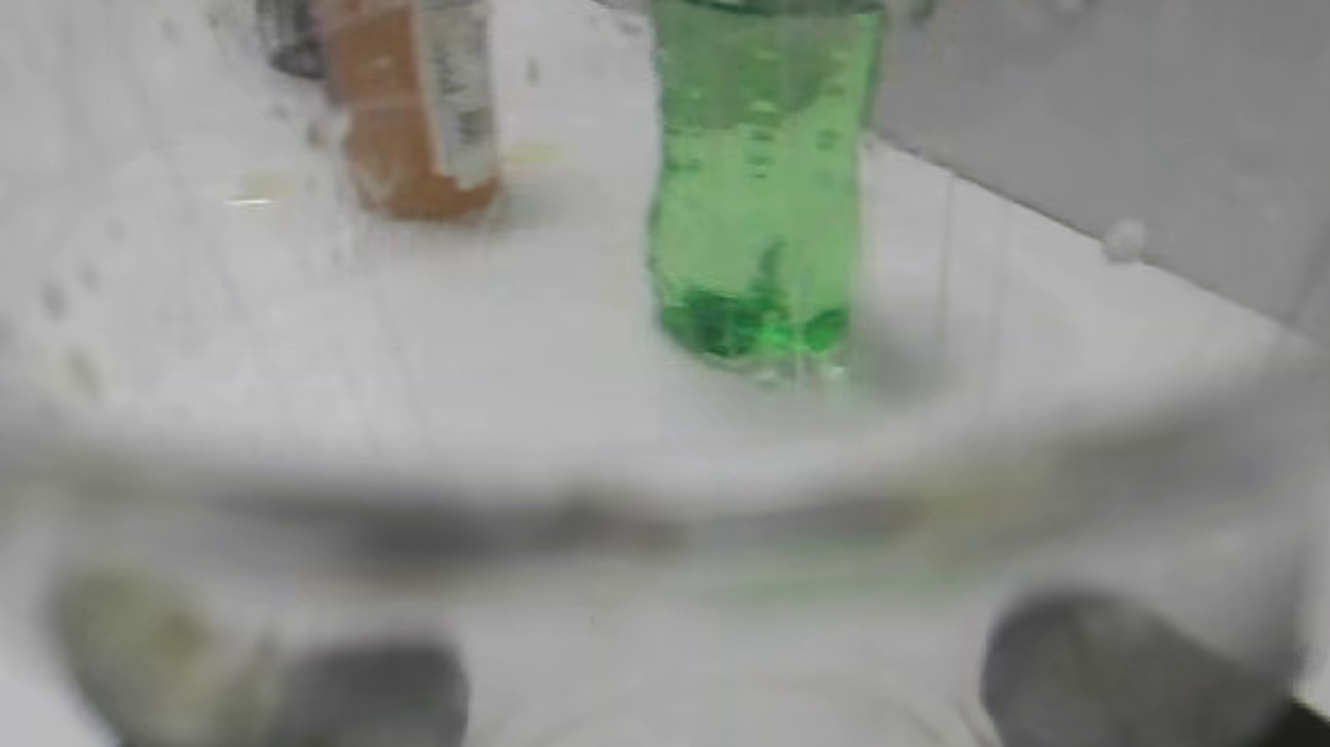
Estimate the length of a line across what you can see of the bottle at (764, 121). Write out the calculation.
Physical span ≈ 5.0 cm
Opposite edges: (663, 121), (866, 122)
Span in pixels = √((866 - 663)² + (122 - 121)²) = 203 px
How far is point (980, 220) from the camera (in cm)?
38.6
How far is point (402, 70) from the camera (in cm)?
33.4
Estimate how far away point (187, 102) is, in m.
0.428
